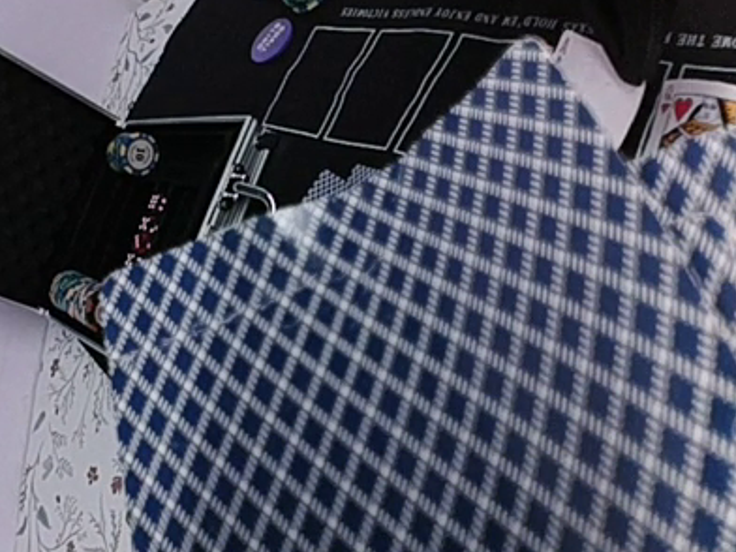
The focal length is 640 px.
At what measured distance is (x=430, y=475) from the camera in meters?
0.054

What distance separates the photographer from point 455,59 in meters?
0.393

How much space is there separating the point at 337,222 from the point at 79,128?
1.855ft

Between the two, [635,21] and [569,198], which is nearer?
[569,198]

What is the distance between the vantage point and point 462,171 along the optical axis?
0.211ft

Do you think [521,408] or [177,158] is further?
[177,158]

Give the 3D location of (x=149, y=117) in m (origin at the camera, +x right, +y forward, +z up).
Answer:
(-0.225, 0.624, 0.166)

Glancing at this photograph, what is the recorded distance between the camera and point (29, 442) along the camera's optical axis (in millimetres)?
565

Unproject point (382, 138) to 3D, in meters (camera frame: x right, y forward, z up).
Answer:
(0.009, 0.407, 0.089)

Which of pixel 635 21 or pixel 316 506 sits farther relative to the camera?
pixel 635 21

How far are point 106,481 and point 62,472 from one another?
77 mm

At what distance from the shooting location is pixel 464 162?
6.4 centimetres

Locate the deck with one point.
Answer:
(708, 111)

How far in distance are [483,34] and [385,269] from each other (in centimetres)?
36.5

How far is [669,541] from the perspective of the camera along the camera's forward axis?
43 millimetres

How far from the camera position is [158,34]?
0.695m

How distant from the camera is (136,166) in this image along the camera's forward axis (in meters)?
0.552

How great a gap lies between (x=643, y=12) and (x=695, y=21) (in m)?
0.086
